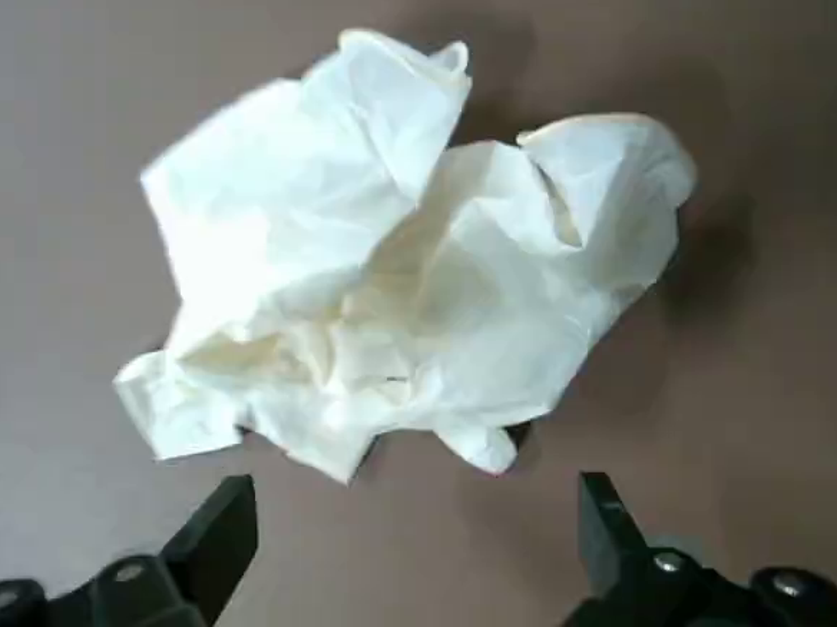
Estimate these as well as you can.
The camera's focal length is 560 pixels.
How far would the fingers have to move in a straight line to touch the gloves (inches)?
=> approximately 2.2 inches
